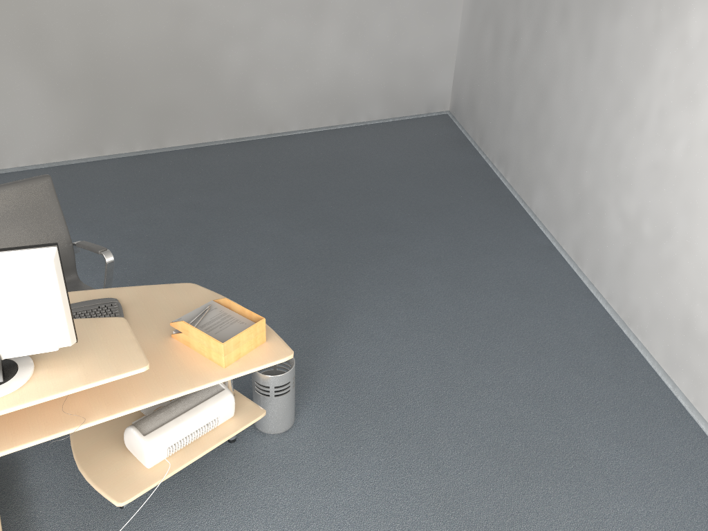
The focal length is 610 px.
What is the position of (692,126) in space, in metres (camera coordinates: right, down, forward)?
(1.85, -0.76, 3.35)

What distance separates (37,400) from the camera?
74.9 inches

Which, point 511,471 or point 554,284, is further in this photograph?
point 554,284

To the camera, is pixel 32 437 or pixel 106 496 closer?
pixel 32 437

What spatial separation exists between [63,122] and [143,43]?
1.08m

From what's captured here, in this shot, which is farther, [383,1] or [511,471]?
[383,1]

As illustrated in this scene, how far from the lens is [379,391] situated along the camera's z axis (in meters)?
3.35

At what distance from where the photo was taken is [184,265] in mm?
4429

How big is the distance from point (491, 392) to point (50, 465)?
2234 millimetres

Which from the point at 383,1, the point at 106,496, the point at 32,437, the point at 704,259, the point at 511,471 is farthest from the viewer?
the point at 383,1

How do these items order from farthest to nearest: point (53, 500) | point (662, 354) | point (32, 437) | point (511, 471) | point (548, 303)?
point (548, 303) > point (662, 354) > point (511, 471) > point (53, 500) > point (32, 437)

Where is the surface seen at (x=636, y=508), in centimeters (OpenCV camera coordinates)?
(127, 109, 276)

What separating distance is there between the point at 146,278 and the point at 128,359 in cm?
226

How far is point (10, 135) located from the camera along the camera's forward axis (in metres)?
5.65

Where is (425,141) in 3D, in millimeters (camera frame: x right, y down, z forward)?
(844, -1464, 7235)

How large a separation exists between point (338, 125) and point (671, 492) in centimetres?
567

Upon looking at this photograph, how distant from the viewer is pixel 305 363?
3531 millimetres

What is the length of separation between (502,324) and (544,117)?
7.25 ft

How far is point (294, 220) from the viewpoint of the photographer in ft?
17.0

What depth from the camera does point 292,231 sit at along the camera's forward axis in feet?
16.4

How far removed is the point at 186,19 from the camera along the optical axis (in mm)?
6023

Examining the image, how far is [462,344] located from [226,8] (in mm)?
4372

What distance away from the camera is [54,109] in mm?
5750
